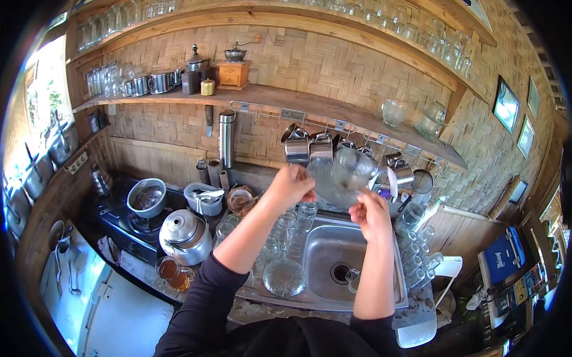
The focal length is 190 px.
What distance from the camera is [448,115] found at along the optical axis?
1.789ft

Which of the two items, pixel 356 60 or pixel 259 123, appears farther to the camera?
pixel 259 123

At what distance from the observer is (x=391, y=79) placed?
54.7cm

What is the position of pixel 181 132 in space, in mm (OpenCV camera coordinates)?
(-487, -216, 758)

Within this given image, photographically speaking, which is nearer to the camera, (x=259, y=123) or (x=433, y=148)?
(x=433, y=148)

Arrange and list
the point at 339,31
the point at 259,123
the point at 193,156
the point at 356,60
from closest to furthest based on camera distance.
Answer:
the point at 339,31, the point at 356,60, the point at 259,123, the point at 193,156

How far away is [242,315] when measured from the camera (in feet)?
1.41

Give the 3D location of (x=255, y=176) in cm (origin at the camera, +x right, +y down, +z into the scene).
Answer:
(-12.3, -0.7, 74.1)

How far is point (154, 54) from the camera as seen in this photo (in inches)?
21.74

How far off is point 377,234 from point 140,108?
43.72 inches

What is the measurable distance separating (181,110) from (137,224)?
1.775ft

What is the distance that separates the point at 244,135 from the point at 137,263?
0.74 m

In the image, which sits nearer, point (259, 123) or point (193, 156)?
point (259, 123)

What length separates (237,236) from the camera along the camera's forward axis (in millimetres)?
300

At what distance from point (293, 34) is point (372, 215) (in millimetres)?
634

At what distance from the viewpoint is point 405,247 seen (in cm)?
66.7

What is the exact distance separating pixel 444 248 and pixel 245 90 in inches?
58.81

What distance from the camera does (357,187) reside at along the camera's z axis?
1.230 feet

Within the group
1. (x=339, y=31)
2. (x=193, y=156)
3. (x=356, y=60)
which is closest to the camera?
(x=339, y=31)

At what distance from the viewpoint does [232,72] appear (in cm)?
51.9

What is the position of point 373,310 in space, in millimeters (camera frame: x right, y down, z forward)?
(176, 266, 276)

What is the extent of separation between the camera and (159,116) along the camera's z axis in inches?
28.83

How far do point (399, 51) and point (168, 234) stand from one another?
99.2cm
